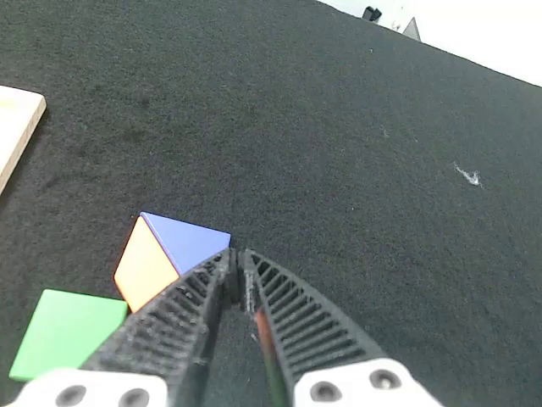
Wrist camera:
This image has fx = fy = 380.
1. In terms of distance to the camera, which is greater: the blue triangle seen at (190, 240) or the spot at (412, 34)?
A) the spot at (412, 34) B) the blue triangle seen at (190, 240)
A
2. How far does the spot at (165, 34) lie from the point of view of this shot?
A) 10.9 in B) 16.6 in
A
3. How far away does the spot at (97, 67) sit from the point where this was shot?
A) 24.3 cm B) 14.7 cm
A
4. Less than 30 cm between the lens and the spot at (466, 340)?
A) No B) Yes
B
